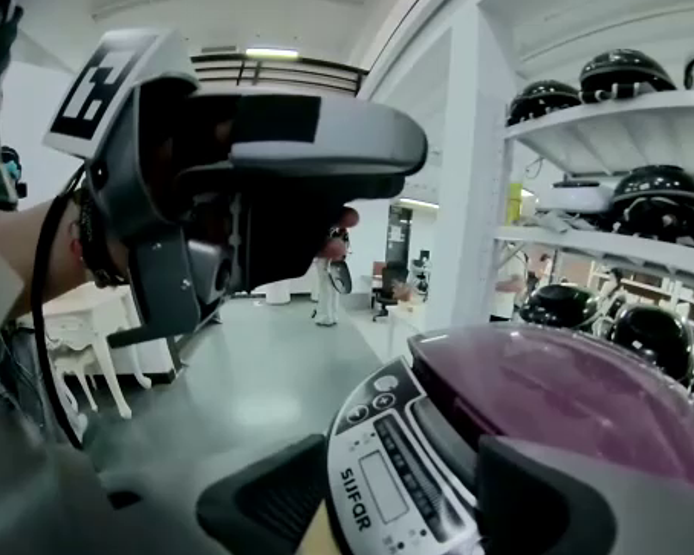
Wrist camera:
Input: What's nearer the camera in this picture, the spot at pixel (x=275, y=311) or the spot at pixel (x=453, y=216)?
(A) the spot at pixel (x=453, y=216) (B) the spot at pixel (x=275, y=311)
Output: (A) the spot at pixel (x=453, y=216)
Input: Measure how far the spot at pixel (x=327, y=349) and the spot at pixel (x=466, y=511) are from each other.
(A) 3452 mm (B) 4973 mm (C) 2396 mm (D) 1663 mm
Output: (C) 2396 mm
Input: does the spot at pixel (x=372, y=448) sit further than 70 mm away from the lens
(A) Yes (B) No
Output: (A) Yes
